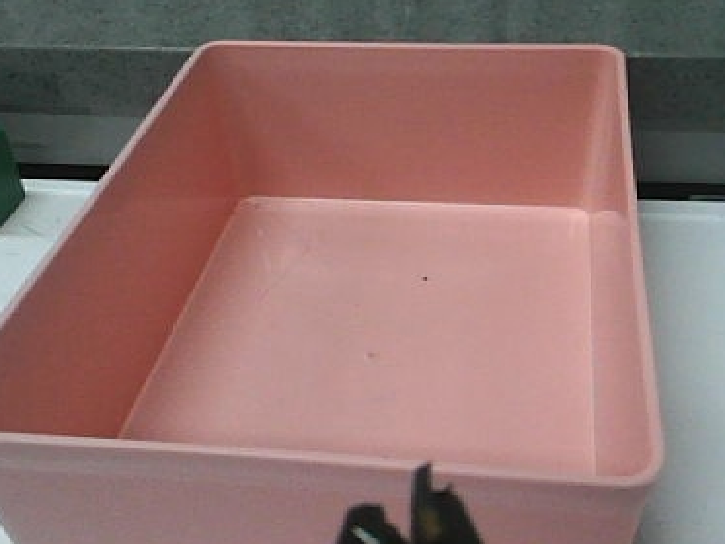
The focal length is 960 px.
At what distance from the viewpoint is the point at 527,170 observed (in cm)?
57.0

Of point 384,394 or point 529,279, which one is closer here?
point 384,394

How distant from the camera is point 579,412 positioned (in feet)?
1.449

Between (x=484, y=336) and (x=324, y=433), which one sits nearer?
(x=324, y=433)

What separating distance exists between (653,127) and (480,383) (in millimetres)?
207

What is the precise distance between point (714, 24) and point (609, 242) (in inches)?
7.49

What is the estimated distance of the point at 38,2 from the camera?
0.655 m

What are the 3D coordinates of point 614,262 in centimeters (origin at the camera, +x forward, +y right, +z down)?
(41.7, 11.0, -0.4)

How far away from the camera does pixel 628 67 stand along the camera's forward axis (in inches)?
21.24

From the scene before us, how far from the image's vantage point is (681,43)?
0.544m

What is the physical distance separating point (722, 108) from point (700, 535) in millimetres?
263

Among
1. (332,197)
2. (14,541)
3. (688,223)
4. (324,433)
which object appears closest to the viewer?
(14,541)

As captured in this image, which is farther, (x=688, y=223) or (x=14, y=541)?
(x=688, y=223)

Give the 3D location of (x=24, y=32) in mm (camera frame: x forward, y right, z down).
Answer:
(614, -210, -148)

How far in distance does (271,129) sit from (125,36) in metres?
0.109

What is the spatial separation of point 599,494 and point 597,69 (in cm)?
30.6

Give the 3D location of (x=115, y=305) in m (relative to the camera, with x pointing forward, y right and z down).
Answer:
(0.446, -0.113, 0.015)

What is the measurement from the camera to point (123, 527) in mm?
334

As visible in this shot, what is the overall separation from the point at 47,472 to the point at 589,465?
0.226 metres

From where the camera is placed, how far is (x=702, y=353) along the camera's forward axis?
1.548 feet

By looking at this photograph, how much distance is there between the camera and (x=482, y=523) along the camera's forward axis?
0.984 feet

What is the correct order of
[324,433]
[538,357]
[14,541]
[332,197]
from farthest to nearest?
[332,197] → [538,357] → [324,433] → [14,541]

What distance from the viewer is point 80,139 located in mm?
639
